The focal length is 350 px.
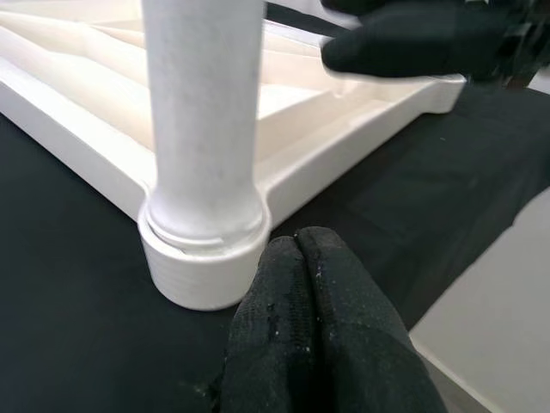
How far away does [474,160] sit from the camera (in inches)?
13.11

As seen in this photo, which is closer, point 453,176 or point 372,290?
point 372,290

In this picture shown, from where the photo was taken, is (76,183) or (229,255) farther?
(76,183)

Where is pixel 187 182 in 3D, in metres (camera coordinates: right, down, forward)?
(-0.037, -0.009, 0.143)

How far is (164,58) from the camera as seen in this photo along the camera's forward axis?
117mm

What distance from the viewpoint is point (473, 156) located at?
1.109 feet

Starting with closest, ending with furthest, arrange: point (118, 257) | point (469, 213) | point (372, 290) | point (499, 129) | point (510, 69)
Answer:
point (372, 290) → point (510, 69) → point (118, 257) → point (469, 213) → point (499, 129)

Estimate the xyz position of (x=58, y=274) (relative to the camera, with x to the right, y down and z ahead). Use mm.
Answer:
(-115, 36, 183)

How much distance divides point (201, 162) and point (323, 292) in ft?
0.284

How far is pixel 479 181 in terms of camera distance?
308 millimetres

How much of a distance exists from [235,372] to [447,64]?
0.145 m

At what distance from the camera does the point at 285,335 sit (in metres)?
0.060

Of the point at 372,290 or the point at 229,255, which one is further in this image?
the point at 229,255

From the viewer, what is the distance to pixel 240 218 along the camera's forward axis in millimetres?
159

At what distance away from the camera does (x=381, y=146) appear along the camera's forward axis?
327mm

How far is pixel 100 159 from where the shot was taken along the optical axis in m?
0.198

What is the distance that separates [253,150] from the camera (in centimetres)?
15.0

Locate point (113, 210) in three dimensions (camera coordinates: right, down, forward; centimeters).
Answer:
(-10.4, 0.3, 22.1)

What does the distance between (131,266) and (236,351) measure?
0.495ft

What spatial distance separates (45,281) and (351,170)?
22.1 cm

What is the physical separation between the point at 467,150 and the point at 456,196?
0.283 ft

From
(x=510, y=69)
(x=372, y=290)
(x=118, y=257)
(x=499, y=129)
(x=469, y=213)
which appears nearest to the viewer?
(x=372, y=290)

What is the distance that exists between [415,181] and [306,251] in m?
0.236
